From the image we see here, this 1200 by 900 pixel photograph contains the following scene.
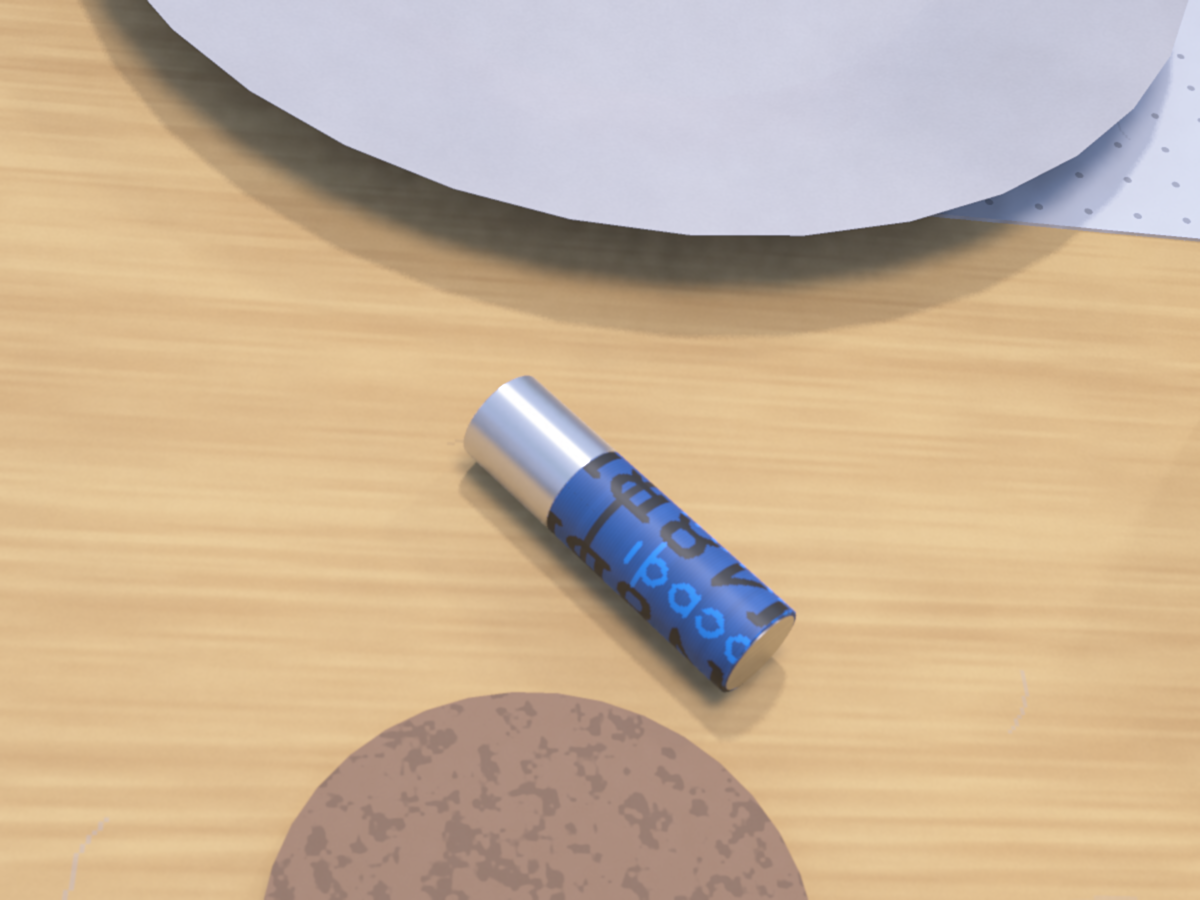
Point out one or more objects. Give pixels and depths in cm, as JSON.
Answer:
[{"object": "battery", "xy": [629, 532], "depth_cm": 30.9}]

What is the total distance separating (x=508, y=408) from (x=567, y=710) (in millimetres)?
55

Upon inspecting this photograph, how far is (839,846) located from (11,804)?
0.131 m

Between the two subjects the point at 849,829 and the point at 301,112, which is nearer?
the point at 849,829

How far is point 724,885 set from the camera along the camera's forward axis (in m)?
0.286

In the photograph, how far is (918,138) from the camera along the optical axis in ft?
1.267

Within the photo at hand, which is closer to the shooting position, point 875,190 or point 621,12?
point 875,190

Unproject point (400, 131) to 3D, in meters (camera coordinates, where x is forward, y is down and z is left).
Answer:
(0.359, -0.063, 0.039)

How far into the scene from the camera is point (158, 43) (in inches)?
15.37

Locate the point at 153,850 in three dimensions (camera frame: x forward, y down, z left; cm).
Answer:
(28.0, 6.1, 6.8)

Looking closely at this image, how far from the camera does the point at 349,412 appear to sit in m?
0.337

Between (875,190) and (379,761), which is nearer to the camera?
(379,761)

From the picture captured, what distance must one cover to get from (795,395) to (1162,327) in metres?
0.085

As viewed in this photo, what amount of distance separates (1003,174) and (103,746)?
0.210m

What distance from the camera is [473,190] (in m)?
0.349

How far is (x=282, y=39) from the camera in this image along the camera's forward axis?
1.225 ft

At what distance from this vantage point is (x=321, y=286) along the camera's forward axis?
13.98 inches

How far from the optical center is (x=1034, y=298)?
38.2 cm
